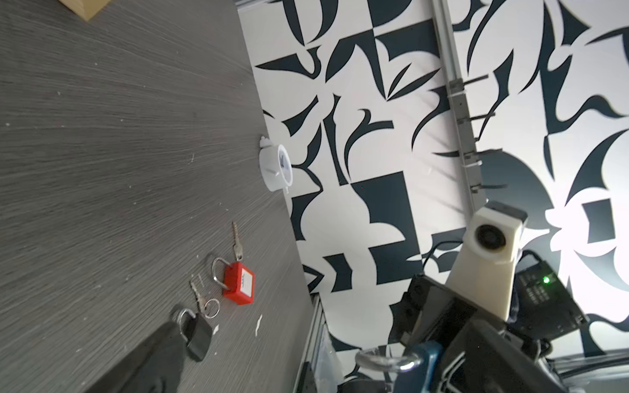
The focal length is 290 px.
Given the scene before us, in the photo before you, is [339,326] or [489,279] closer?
[489,279]

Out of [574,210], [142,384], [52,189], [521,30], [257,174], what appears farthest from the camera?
[574,210]

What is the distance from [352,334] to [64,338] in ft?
2.404

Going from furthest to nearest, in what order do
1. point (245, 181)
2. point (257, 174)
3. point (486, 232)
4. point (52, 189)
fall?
point (257, 174), point (245, 181), point (486, 232), point (52, 189)

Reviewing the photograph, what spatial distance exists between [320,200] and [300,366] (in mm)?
346

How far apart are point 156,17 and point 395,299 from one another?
751mm

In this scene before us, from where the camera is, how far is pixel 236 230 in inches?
16.84

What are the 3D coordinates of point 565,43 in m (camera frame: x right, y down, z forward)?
(0.553, -0.316, 0.605)

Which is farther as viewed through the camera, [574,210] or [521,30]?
[574,210]

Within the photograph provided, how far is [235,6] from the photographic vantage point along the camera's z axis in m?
0.670

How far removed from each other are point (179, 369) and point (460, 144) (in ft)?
2.299

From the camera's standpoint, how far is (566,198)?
66.7cm

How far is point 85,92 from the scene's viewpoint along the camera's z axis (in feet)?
0.758

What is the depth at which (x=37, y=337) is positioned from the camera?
17.8 cm

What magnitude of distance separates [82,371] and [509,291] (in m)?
0.307

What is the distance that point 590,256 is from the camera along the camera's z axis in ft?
2.244

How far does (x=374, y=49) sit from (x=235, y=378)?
654 mm

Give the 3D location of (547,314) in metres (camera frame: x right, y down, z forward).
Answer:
(0.211, 0.099, 0.267)

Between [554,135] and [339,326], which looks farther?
[339,326]

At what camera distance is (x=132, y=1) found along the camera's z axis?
0.303 meters

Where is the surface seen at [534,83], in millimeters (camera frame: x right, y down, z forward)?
(497, -241, 629)

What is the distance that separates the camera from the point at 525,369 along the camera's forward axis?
0.073m

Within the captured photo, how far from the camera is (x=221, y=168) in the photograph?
42.9cm
